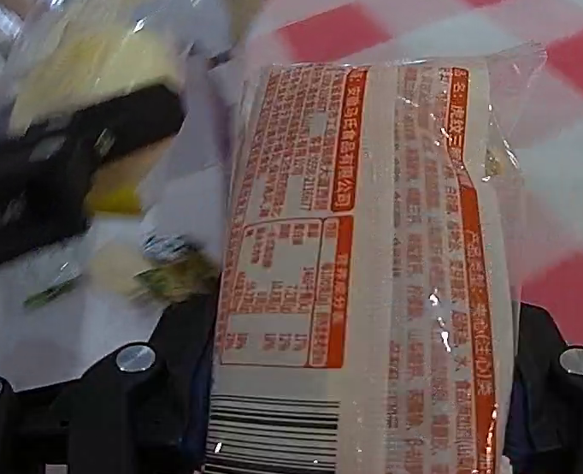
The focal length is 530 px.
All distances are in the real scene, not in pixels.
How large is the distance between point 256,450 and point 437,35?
26.8 cm

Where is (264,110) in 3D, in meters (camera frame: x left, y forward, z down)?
(0.006, 0.107, -0.026)

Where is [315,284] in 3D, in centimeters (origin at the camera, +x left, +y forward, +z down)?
(-0.4, 8.6, 0.8)

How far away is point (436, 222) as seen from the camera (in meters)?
0.085

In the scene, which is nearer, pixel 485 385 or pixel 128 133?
pixel 485 385

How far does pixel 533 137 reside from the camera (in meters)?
0.218

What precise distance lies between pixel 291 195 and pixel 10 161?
0.059 meters

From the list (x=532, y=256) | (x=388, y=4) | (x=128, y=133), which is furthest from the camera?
(x=388, y=4)

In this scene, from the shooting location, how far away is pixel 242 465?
0.259 feet

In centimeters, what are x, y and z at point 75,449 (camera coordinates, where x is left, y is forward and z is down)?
(3.0, 6.5, 3.1)

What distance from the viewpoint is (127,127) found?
143 mm

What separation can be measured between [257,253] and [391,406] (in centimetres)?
3.5

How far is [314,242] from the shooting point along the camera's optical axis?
0.088m

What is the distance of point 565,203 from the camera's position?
0.193m

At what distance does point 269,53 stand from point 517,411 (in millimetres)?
281

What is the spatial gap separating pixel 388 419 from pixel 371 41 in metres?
0.262

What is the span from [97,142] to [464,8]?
25.4 cm

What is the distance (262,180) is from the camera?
9.8cm

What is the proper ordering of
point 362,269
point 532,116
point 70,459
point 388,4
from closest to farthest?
point 70,459
point 362,269
point 532,116
point 388,4

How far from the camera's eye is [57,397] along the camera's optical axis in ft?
0.267

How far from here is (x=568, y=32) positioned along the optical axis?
253mm

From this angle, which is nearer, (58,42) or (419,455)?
(419,455)
